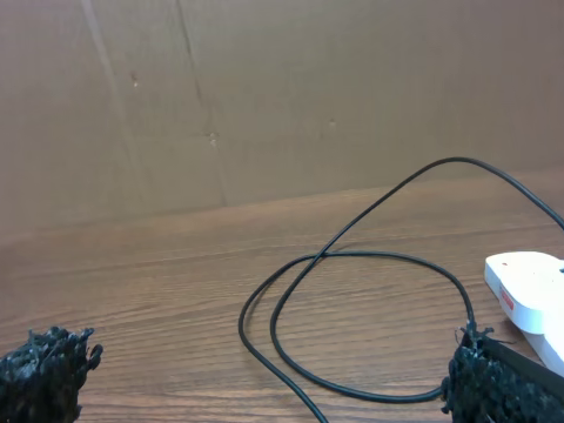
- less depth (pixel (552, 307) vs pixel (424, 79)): pixel (552, 307)
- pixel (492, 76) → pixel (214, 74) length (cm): 40.5
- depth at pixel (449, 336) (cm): 32.8
